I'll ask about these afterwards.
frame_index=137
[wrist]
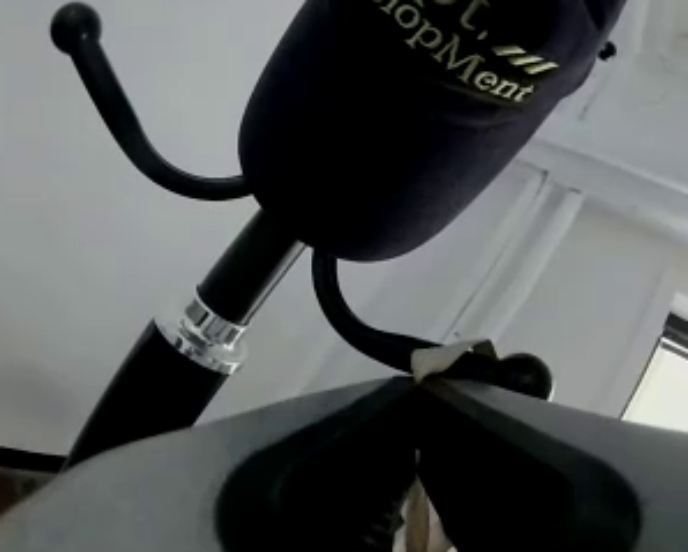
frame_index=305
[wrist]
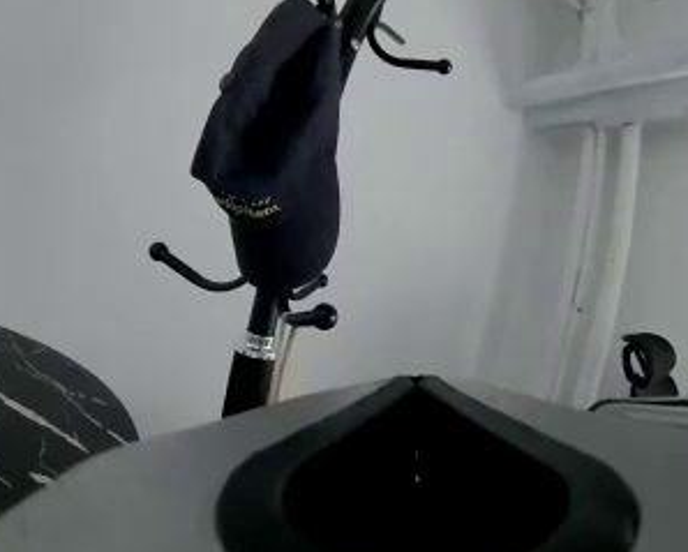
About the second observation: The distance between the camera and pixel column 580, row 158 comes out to 52.5 in.
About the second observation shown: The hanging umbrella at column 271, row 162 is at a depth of 10.5 in.
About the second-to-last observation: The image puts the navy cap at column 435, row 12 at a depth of 3.1 in.
